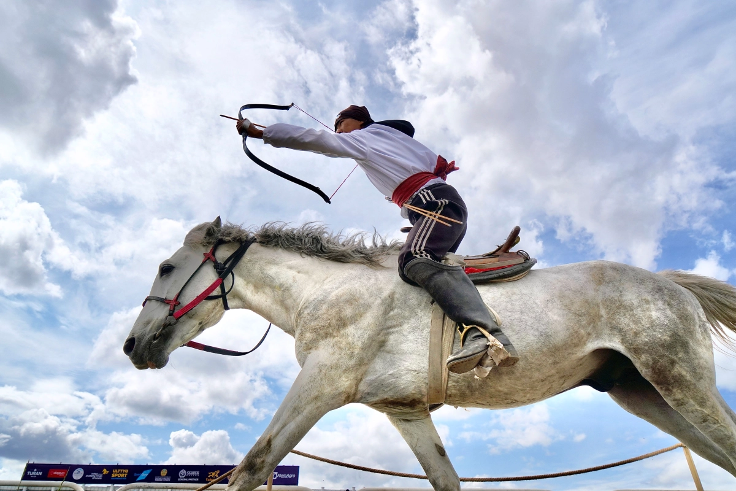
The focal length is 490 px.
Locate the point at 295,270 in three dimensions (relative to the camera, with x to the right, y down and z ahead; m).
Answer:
(-0.71, 0.25, 4.82)

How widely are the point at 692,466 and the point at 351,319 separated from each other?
4235mm

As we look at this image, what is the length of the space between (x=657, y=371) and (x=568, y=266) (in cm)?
119

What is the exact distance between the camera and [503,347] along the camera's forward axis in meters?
3.70

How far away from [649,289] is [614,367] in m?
0.81

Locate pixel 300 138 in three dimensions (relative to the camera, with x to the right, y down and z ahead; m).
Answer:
(-0.60, -0.94, 4.34)

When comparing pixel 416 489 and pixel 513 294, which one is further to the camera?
pixel 416 489

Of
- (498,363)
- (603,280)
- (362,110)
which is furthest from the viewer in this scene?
(362,110)

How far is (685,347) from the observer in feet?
13.6

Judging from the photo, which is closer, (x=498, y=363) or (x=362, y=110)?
(x=498, y=363)

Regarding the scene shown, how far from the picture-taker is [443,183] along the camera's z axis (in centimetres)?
473

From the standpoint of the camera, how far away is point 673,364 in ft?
13.5

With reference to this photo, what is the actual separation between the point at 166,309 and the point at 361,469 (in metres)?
2.80

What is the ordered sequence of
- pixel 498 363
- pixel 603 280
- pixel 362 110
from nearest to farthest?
pixel 498 363 → pixel 603 280 → pixel 362 110

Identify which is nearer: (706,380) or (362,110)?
(706,380)

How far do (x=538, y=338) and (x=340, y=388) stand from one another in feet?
5.48

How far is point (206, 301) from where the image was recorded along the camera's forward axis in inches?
199

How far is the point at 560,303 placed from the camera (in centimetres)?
425

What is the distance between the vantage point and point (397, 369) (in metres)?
4.05

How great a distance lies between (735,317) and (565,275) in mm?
1904

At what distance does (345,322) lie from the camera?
164 inches

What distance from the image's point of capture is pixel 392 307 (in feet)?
14.1

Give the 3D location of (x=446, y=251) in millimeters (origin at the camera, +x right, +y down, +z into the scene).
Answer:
(712, 58, 4441)
